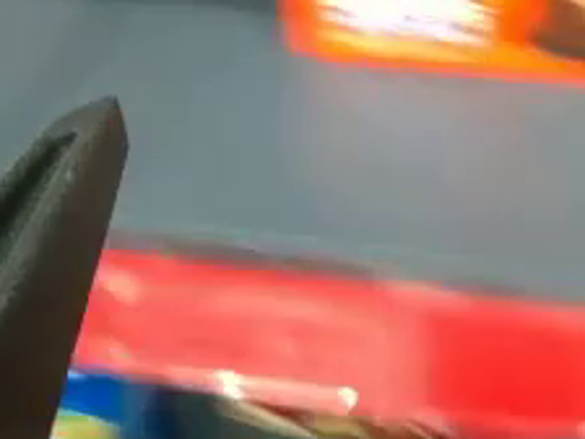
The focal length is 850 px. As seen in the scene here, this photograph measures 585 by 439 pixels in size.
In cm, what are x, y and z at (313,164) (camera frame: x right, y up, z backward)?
(0.8, 1.9, -29.0)

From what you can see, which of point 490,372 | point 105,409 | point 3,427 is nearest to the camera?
point 3,427

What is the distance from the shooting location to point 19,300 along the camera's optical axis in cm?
9.3

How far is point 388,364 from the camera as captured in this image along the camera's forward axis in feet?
0.861

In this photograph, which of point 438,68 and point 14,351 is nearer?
point 14,351

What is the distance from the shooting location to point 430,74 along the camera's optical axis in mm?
319

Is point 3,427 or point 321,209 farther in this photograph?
point 321,209

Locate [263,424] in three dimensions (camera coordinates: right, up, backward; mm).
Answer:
(-18, -148, -644)

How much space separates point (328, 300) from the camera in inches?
10.24

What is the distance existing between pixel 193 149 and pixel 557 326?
13.6 centimetres

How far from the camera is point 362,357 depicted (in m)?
0.264

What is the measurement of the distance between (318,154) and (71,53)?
11.5 cm

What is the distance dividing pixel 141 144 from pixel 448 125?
0.351ft

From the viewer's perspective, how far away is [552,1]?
0.290 metres

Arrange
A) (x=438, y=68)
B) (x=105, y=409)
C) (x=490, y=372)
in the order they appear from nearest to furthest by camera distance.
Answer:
1. (x=490, y=372)
2. (x=438, y=68)
3. (x=105, y=409)

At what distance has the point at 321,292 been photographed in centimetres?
26.0

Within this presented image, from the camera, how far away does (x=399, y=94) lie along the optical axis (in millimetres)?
313

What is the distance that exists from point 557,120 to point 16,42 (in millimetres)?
213

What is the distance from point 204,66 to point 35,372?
0.246 meters

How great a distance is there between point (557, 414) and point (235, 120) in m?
0.147

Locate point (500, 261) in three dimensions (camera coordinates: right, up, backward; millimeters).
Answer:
(64, -12, -257)

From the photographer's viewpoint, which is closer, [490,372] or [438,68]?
[490,372]

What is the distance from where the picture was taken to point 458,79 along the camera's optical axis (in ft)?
1.038
